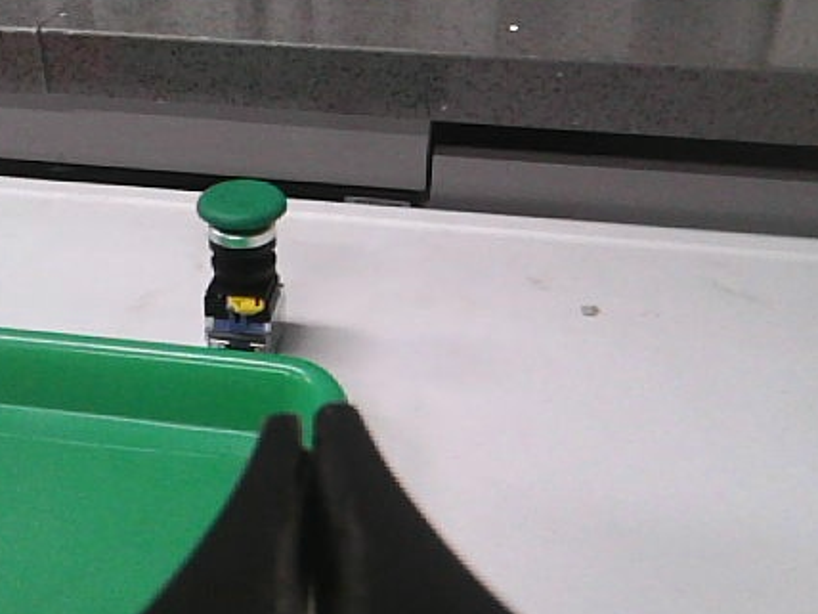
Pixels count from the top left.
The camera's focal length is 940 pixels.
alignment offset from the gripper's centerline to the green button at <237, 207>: left 3 centimeters; down 6 centimeters
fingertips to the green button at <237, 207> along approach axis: 27 centimeters
